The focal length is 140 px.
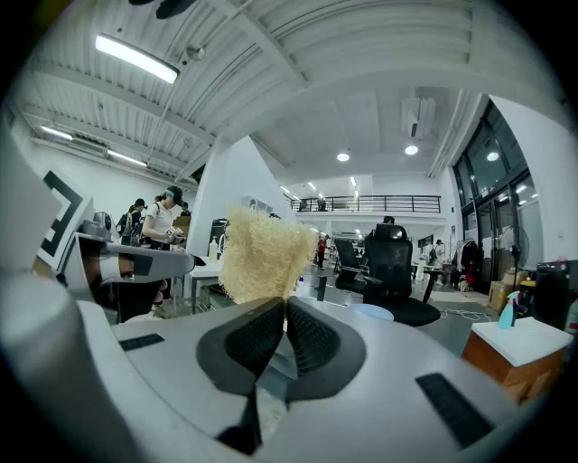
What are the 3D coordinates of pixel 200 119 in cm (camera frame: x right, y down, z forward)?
(-148.8, -188.1, 170.7)

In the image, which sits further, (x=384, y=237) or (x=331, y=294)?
(x=331, y=294)

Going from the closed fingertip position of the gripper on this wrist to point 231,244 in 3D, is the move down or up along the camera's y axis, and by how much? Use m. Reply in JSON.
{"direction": "up", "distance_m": 0.040}

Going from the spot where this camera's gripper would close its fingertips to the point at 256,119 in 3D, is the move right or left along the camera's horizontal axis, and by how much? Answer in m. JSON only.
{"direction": "left", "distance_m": 0.411}

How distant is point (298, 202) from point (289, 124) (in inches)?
157.90

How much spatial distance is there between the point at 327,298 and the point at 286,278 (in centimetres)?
242.2

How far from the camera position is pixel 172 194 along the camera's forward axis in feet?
4.062

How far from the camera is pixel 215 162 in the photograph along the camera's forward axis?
6.138 feet

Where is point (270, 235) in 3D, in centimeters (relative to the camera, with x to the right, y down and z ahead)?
(-1.3, 0.4, 10.6)

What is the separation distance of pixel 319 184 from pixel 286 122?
136.71 inches

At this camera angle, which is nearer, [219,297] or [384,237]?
[384,237]

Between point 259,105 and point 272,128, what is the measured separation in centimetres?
461.1

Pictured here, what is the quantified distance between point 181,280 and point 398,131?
7.390m

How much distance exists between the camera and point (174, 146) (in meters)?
2.370

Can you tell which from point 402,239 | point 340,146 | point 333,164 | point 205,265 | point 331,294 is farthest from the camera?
point 333,164

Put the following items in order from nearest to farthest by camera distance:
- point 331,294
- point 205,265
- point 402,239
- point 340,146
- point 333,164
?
point 402,239 < point 205,265 < point 331,294 < point 340,146 < point 333,164

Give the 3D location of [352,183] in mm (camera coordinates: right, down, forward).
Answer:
(3148, -2274, 6038)

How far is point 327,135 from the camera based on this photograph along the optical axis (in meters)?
4.881

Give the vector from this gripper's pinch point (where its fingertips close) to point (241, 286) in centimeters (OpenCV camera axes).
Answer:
(-3.7, 0.0, 1.4)

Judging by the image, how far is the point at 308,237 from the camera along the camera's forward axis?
102 millimetres

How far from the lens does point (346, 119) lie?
3.960 metres

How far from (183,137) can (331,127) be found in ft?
16.421

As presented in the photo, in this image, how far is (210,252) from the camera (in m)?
1.487

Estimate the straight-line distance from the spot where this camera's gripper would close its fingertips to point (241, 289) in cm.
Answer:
4.0

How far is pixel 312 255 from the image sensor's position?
10.4 cm

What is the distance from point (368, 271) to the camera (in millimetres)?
1235
